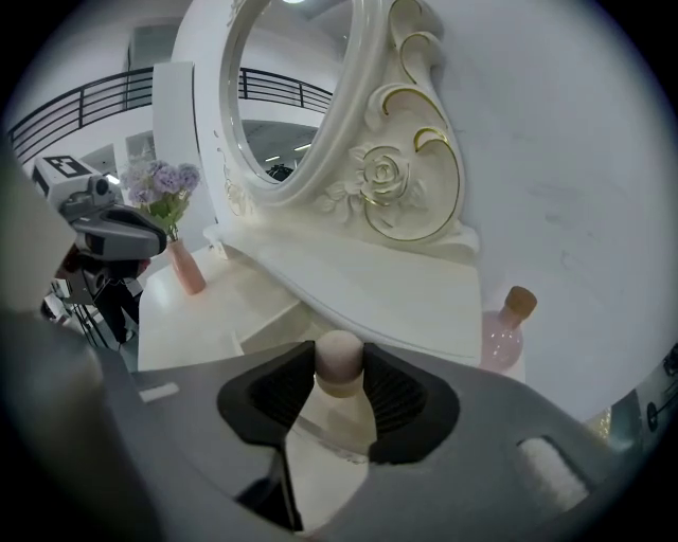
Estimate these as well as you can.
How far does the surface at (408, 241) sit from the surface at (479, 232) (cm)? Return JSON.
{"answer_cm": 9.5}

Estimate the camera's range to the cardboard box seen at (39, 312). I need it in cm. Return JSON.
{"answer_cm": null}

